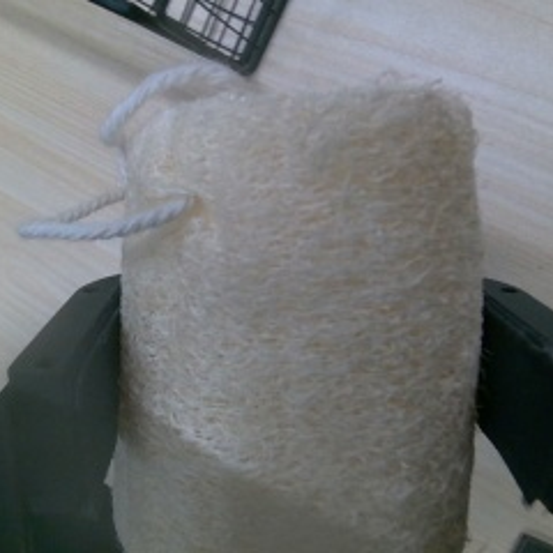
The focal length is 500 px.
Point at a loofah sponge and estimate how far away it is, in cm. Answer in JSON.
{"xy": [305, 298], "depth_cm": 6.8}
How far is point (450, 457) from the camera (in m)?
0.07
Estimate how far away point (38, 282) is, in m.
0.24
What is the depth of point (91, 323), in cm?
8.0
